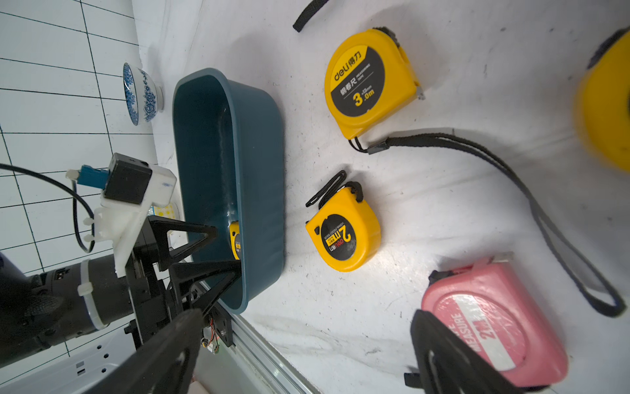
Which direction and how far sideways to align the fingertips with the strap seen at (438, 140) (millimetres)? No need to be exact. Laterally, the strap seen at (438, 140) lies away from the gripper tips by 80 mm right.
Lateral shift needed to align the end effector with the yellow tape measure seen at (344, 227) (millimetres)? No need to be exact. For the fingers to line up with the yellow tape measure seen at (344, 227), the hand should shift 29 mm right.
How far in the gripper's pointing direction does the yellow tape measure seen at (344, 227) lie beyond the fingertips (millimetres)? No need to be exact. The along-axis distance from the fingertips to the yellow tape measure seen at (344, 227) works out to 81 mm.
How far off is the strap seen at (438, 140) from whoever took this picture (millimetres)? No need to be exact. Along the camera's viewing axis, the strap seen at (438, 140) is 135 mm out.
